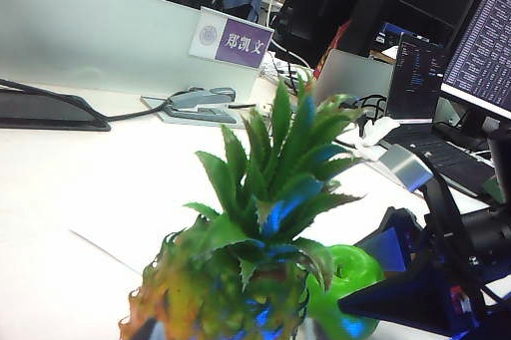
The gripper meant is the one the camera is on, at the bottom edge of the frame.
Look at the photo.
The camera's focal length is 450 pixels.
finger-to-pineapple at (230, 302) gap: 143 mm
